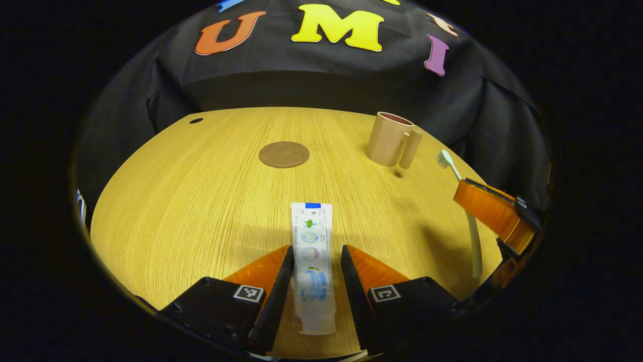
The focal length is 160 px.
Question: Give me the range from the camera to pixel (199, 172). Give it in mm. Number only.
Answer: 215

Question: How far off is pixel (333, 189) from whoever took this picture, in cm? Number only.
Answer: 22.4

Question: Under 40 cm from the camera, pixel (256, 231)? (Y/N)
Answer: Y

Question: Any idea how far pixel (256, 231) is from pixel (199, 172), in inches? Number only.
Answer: 6.5

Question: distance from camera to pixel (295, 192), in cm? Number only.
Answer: 21.1

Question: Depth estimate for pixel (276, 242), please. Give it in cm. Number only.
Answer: 15.2

